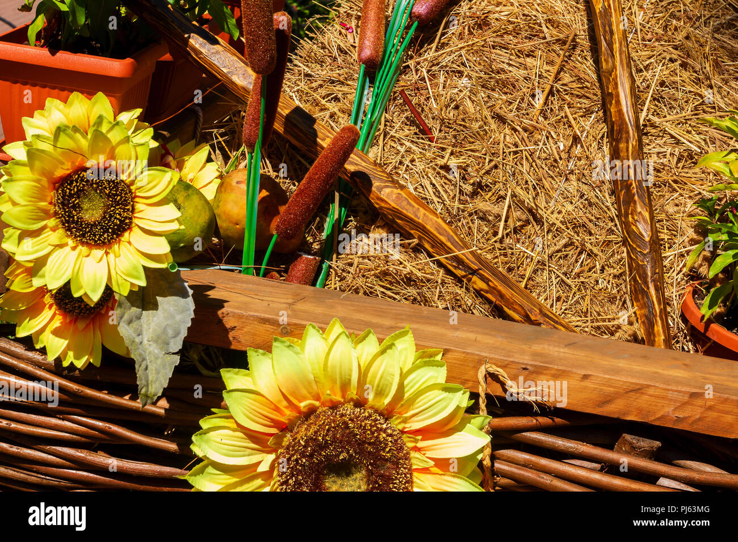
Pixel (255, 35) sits 53.8 cm from the camera.
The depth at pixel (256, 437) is 50.3 cm.
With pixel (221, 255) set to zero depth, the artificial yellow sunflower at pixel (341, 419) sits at -23.8 cm.
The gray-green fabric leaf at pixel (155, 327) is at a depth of 52.3 cm.
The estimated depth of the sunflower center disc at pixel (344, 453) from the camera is 48.7 cm.
